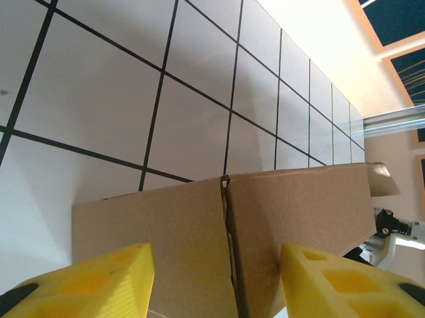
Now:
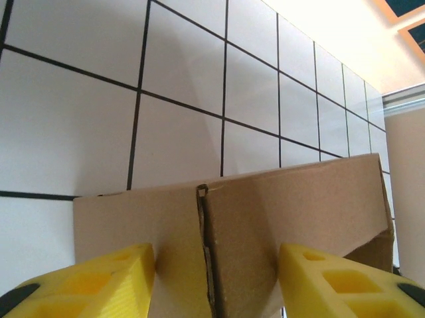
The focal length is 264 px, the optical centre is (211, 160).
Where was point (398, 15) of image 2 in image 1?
[383, 45]
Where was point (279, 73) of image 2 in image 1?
[280, 80]
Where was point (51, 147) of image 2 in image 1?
[84, 106]
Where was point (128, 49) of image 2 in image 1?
[157, 33]
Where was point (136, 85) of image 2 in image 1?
[161, 66]
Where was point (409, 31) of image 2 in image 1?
[391, 60]
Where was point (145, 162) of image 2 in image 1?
[162, 136]
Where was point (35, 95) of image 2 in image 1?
[76, 58]
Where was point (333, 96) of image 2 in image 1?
[323, 110]
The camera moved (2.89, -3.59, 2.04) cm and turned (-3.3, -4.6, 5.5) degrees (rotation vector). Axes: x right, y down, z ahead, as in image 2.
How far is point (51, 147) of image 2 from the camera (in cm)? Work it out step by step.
Same point in image 1: (84, 106)
Lens distortion: small
Without the rotation = (84, 106) rotated by (3.3, 4.6, -5.5) degrees = (103, 103)
Parallax in x = 103 − 51 = 52 px
Pixels from centre = 103 − 211 = -108 px
Depth = (focal length × move right − pixels from centre × move ahead) ÷ parallax = (264 × 2.89 − (-108) × 2.04) ÷ 52 = (762.96 − (-220.32)) ÷ 52 = 983.28 ÷ 52 = 18.9 cm
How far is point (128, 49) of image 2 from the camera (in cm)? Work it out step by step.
Same point in image 1: (157, 33)
Lens distortion: small
Without the rotation = (157, 33) rotated by (3.3, 4.6, -5.5) degrees = (165, 21)
Parallax in x = 165 − 128 = 37 px
Pixels from centre = 165 − 211 = -46 px
Depth = (focal length × move right − pixels from centre × move ahead) ÷ parallax = (264 × 2.89 − (-46) × 2.04) ÷ 37 = (762.96 − (-93.84)) ÷ 37 = 856.8 ÷ 37 = 23.2 cm
